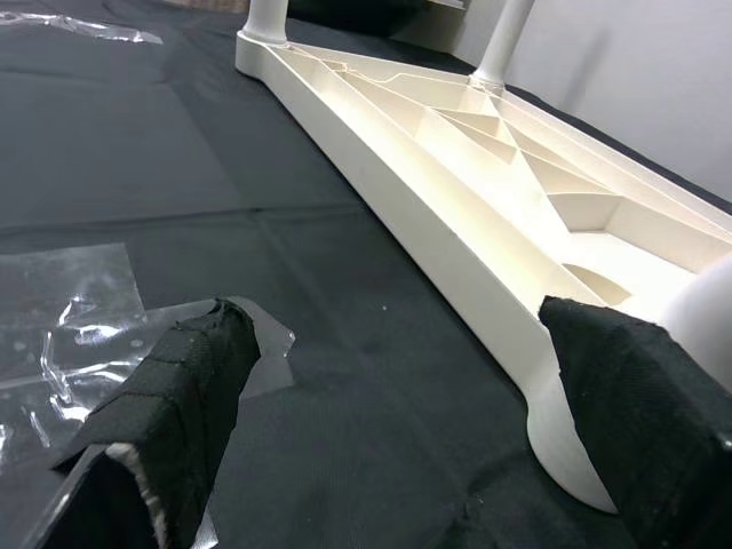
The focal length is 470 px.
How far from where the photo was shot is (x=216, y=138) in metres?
0.318

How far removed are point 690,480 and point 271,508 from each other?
10.9cm

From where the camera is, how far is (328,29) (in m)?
0.817

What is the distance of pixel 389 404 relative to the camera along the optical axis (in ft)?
0.579

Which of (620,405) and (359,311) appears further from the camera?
(359,311)

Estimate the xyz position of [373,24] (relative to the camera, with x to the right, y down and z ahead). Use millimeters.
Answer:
(4, -451, 841)

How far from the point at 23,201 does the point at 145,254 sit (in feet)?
0.205

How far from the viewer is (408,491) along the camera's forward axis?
0.497 feet

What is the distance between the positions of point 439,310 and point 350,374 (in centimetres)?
7.0

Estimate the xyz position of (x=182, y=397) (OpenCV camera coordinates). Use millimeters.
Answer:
(-28, 18, 68)

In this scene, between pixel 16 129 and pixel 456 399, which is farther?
pixel 16 129

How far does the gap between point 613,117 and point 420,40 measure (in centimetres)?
40.7

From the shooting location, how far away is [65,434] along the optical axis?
0.447 ft

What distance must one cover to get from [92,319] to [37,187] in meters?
0.096

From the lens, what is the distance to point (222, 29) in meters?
0.594

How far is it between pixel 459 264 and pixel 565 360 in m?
0.141

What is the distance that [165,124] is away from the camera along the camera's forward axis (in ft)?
1.034

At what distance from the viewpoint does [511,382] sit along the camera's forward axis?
0.207m

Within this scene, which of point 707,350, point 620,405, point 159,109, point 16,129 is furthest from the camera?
point 159,109

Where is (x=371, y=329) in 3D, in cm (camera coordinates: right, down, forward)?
(0.0, 2.5, 20.6)

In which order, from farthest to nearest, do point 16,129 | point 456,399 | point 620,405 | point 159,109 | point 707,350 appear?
point 159,109
point 16,129
point 456,399
point 707,350
point 620,405

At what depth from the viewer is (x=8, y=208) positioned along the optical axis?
20.2 centimetres

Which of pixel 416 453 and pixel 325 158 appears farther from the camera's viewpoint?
pixel 325 158
